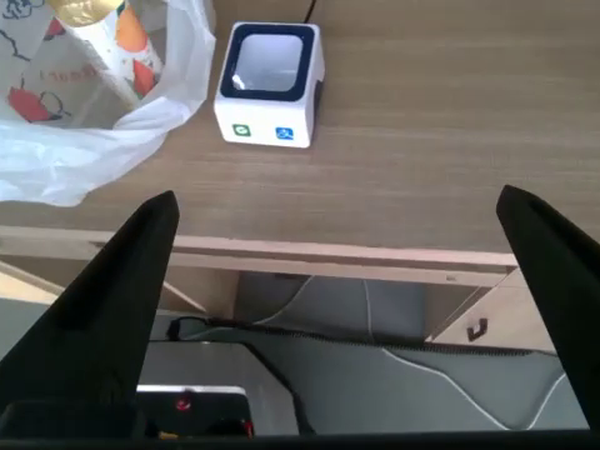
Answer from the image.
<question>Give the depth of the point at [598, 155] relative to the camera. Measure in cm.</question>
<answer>It's roughly 39.7 centimeters from the lens.</answer>
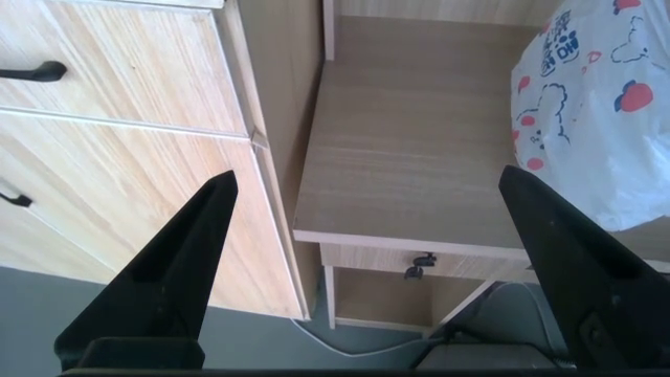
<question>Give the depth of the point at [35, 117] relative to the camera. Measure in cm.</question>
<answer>It's roughly 37.8 centimeters from the lens.</answer>
